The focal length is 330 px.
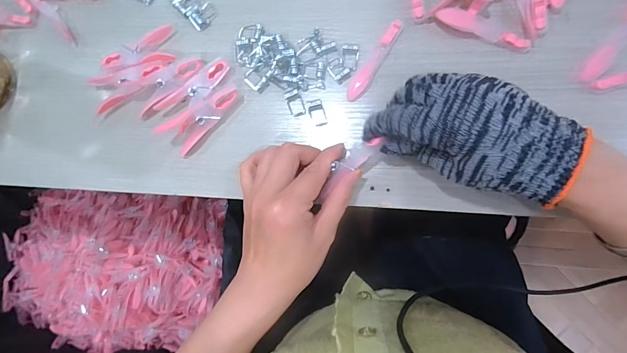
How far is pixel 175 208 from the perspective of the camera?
2.318 feet

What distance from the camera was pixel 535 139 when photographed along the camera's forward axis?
8.06 inches

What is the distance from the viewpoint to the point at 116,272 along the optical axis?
26.51 inches

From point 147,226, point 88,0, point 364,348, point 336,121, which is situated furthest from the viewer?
point 147,226

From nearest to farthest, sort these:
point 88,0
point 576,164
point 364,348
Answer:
point 576,164 < point 364,348 < point 88,0

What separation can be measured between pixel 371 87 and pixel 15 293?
105.7 cm

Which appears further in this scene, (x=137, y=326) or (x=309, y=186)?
(x=137, y=326)

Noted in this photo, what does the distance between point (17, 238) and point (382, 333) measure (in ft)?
3.281

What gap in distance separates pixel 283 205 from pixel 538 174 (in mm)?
164

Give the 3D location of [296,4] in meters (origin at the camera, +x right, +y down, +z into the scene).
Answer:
(-0.016, -0.163, 0.312)

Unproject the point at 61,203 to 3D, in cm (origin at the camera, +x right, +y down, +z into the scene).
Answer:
(-62.4, 6.8, 81.6)

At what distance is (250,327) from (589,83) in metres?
0.326

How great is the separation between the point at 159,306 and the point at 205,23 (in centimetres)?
58.5

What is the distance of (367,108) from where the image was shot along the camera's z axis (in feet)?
0.952

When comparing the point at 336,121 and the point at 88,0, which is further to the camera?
the point at 88,0

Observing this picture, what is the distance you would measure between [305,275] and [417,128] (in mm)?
138

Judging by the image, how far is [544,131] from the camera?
206 mm

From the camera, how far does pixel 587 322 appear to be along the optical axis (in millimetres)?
894

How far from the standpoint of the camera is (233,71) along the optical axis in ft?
1.005

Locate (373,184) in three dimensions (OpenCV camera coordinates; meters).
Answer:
(0.052, 0.006, 0.284)

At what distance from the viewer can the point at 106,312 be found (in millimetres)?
692

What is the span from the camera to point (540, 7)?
0.872ft

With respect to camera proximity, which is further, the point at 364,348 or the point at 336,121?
the point at 336,121
